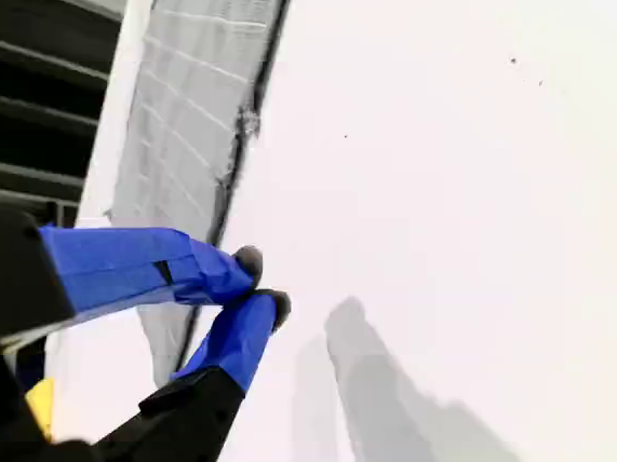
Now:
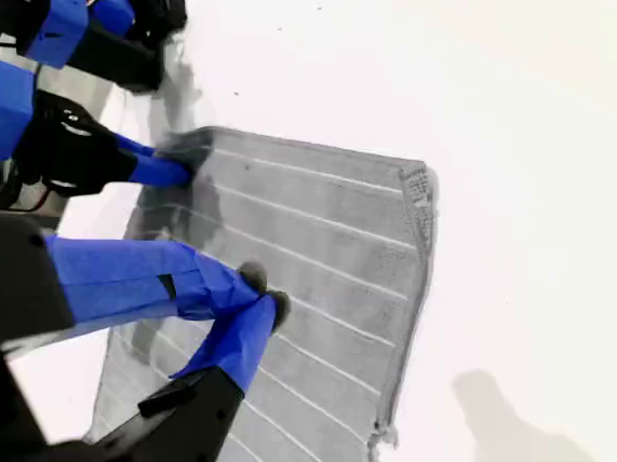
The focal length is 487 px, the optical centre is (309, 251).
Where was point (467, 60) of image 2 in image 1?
out of view
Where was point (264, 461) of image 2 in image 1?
[180, 163]
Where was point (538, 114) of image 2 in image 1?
out of view
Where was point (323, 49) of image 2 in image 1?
out of view
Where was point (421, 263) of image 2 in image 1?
out of view
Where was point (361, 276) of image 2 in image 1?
out of view
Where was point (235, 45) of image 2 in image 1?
out of view
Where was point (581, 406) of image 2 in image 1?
out of view
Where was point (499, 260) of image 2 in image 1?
out of view
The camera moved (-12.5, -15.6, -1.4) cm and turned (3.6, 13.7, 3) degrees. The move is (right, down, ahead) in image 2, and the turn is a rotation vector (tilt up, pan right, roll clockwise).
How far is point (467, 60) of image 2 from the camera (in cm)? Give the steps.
In image 1: out of view, so can't triangulate
Depth by eye ≈ 21.3 cm
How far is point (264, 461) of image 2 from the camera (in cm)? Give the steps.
In image 1: (180, 163)
Lens distortion: small
Corrected for the turn = (180, 163) rotated by (-3.6, -13.7, -3) degrees = (42, 198)
Disparity in y = 198 − 461 = -263 px
Pixels from centre = 198 − 251 = -53 px
Depth = (focal length × move down − pixels from centre × move ahead) / disparity = (487 × (-15.6) − (-53) × (-1.4)) / (-263) = (-7597.2 − 74.2) / (-263) = -7671.4 / (-263) = 29.2 cm
